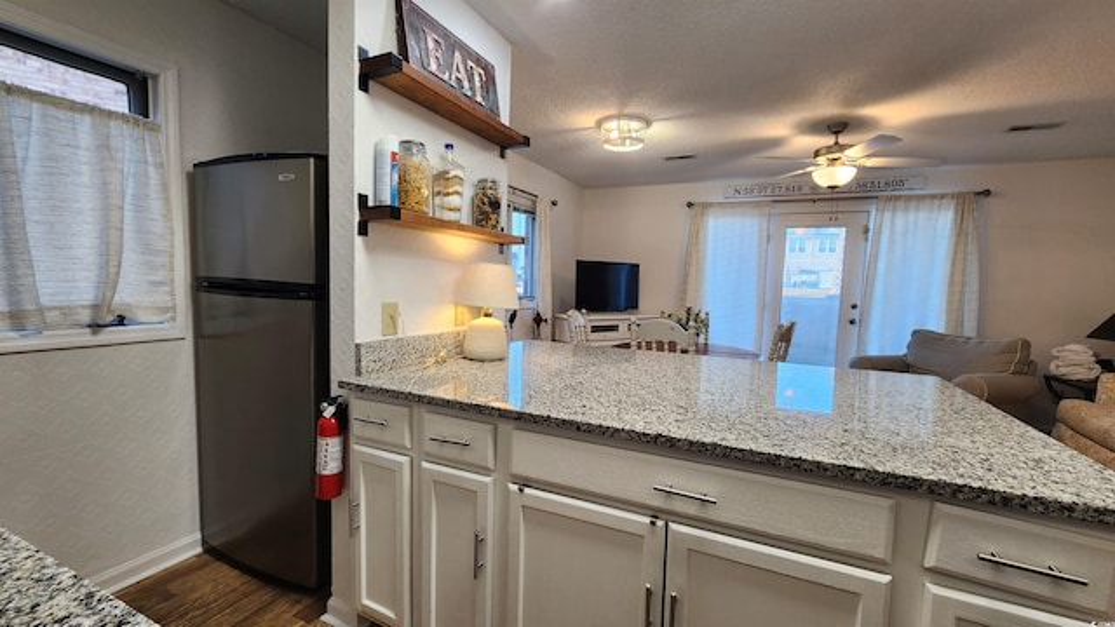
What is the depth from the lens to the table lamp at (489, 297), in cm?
180.2
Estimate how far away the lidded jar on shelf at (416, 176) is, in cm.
155.2
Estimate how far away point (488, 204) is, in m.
1.936
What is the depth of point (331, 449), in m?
1.443
